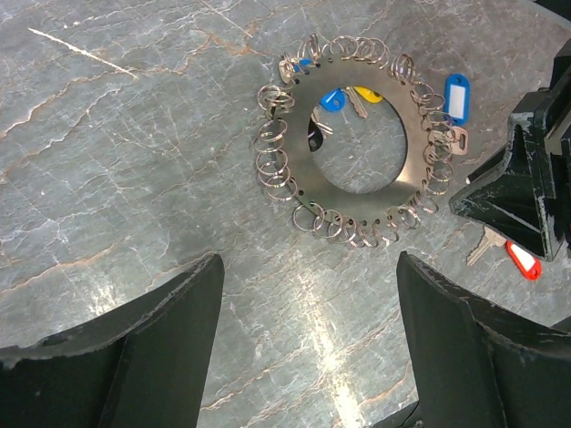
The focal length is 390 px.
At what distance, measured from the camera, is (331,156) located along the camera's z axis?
30.4cm

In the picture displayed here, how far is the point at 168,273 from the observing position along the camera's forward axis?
0.27 m

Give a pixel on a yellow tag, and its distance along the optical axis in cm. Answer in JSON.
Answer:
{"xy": [367, 93], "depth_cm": 31.5}

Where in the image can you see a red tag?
[524, 260]

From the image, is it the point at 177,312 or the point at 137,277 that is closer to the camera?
the point at 177,312

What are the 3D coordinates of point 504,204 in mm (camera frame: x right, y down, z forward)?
(134, -6, 230)

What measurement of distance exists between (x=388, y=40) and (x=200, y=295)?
293mm

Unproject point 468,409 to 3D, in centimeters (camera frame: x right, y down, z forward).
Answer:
(3.9, 4.2, 8.1)

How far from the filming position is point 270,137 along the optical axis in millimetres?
293

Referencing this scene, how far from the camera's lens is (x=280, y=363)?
10.87 inches

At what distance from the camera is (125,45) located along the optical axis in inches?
10.89

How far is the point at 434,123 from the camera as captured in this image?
0.33 meters

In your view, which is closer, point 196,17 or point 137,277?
point 137,277

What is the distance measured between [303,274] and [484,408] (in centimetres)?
21.7

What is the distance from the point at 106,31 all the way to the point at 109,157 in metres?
0.09

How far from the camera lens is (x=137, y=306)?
0.10 m

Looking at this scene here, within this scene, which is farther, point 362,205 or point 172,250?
point 362,205

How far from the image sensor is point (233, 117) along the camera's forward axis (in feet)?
0.95

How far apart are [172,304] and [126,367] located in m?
0.03
